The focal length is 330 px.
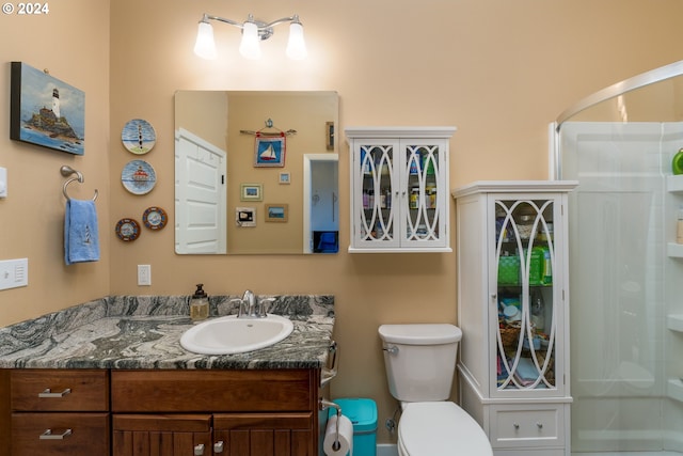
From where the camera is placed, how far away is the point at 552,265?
59.2 inches

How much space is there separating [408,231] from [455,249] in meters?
0.35

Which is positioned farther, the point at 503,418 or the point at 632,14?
the point at 632,14

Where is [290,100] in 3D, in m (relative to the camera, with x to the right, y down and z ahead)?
(-0.27, -0.68, 1.76)

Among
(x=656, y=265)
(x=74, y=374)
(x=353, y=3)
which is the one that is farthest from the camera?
(x=353, y=3)

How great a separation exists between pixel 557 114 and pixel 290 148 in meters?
1.46

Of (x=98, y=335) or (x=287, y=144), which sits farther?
(x=287, y=144)

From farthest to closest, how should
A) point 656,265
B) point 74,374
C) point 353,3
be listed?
point 353,3 → point 656,265 → point 74,374

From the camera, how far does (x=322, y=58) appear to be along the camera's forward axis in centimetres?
178

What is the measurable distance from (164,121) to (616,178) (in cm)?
220

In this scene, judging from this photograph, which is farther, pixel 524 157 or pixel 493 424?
pixel 524 157

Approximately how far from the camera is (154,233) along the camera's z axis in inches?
69.6

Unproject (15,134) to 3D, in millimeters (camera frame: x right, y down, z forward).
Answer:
(-1233, -355, 1249)

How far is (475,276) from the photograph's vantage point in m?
1.56

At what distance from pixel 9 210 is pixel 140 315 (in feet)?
2.40

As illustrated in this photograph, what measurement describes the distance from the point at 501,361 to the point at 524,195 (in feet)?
2.50

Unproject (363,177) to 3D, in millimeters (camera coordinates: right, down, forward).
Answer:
(108, -246, 1623)

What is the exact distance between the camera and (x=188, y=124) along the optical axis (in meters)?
1.76

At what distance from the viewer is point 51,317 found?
139 cm

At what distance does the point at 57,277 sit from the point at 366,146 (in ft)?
4.97

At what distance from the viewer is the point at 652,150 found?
135 cm

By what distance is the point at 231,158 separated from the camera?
1.75m

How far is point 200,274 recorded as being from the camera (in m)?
1.77
